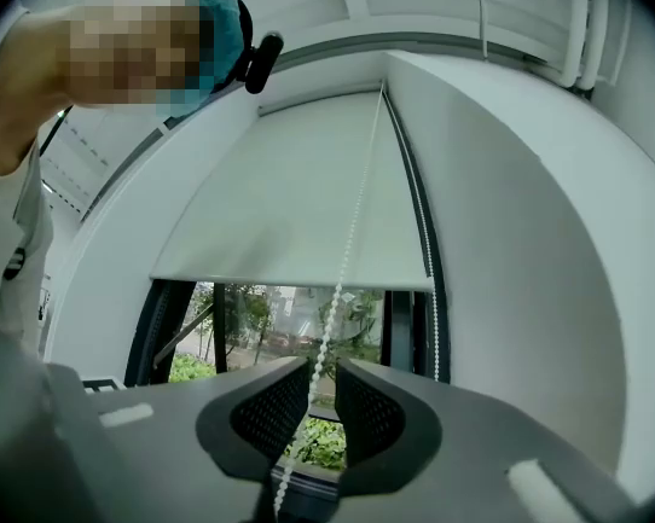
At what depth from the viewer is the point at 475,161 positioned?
0.144 metres

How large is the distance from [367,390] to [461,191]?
0.239 meters

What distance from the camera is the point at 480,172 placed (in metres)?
0.139

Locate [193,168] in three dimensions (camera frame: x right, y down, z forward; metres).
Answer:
(-0.504, -0.361, 0.564)

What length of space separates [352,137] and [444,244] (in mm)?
436

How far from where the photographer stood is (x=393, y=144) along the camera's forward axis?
17.43 inches

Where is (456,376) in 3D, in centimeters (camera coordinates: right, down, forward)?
(16.1, 14.1, 17.4)

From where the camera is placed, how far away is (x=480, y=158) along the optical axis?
5.30 inches

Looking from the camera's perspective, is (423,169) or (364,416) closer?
(364,416)

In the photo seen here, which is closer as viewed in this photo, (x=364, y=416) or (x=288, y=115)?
(x=364, y=416)

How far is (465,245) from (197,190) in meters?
0.801

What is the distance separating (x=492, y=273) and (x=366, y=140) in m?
0.496

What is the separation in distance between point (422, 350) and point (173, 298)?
2.318ft

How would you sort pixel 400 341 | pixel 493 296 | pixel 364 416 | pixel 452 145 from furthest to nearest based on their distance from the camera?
pixel 400 341 → pixel 452 145 → pixel 493 296 → pixel 364 416

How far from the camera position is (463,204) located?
18.8 cm

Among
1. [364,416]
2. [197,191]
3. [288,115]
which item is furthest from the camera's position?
[288,115]

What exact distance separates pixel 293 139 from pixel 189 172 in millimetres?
402

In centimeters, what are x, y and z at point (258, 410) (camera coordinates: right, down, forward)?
(-2.8, 5.9, 5.7)

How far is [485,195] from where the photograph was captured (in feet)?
0.448

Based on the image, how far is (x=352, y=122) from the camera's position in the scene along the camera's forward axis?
0.557 meters

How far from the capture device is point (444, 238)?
0.262 m

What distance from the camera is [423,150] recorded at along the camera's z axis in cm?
33.6

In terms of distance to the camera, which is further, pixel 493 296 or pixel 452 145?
pixel 452 145
